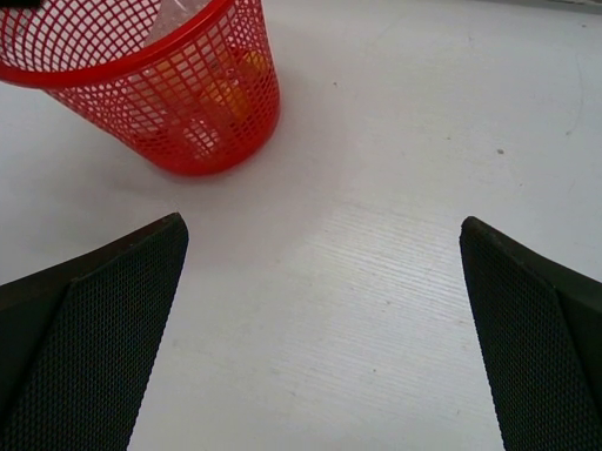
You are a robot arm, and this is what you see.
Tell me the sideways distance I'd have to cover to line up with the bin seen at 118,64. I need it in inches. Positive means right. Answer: -6.0
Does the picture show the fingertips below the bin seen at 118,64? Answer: yes
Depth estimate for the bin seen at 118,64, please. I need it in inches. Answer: 12.6
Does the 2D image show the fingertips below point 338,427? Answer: no
